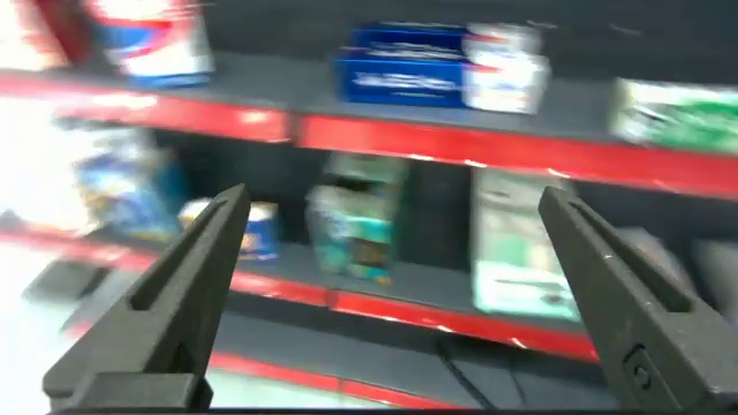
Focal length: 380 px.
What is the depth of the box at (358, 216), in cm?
64.1
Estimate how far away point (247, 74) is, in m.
0.53
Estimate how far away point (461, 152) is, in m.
0.44
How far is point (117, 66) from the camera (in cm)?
55.0
